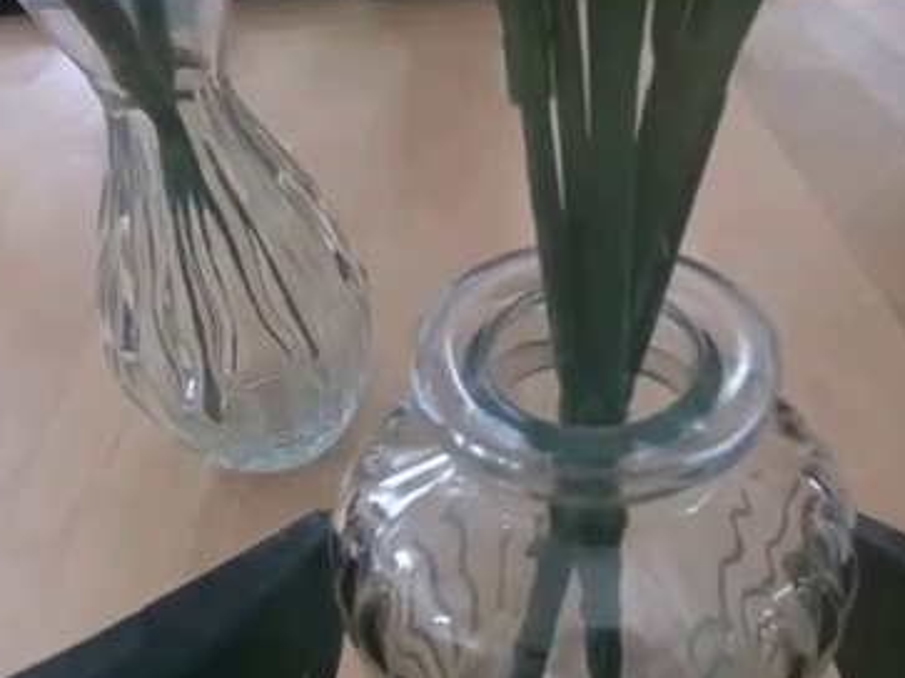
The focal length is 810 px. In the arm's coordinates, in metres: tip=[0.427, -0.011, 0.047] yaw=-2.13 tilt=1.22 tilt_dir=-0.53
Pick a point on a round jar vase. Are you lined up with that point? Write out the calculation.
Round jar vase: pixel (589, 592)
Spot straight below the gripper: (595, 552)
Error right in the image ≈ -0.002 m
Error up in the image ≈ -0.020 m
Image right, in the arm's axes = (cos(yaw), sin(yaw)) = (cos(-2.13), sin(-2.13)) = (-0.531, -0.848)
Image up, in the arm's axes = (-sin(yaw), cos(yaw)) = (0.848, -0.531)
Move = error right × image right + error up × image up = -0.002 × (-0.531, -0.848) + (-0.020) × (0.848, -0.531) = (-0.016, 0.012) m
Goal = tip + move = (0.427, -0.011) + (-0.016, 0.012) = (0.411, 0.001) m
Distance to move = √((-0.016)² + 0.012²) = 0.02000 m
Lined up (within 0.02 m)? 0.02000 ≥ 0.02, so no
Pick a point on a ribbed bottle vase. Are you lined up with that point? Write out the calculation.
Ribbed bottle vase: pixel (210, 245)
Spot straight below the gripper: (595, 552)
Error right in the image ≈ -0.072 m
Error up in the image ≈ 0.076 m
Image right, in the arm's axes = (cos(yaw), sin(yaw)) = (cos(-2.13), sin(-2.13)) = (-0.531, -0.848)
Image up, in the arm's axes = (-sin(yaw), cos(yaw)) = (0.848, -0.531)
Move = error right × image right + error up × image up = -0.072 × (-0.531, -0.848) + 0.076 × (0.848, -0.531) = (0.103, 0.021) m
Goal = tip + move = (0.427, -0.011) + (0.103, 0.021) = (0.530, 0.010) m
Distance to move = √(0.103² + 0.021²) = 0.105 m
Lined up (within 0.02 m)? 0.105 ≥ 0.02, so no
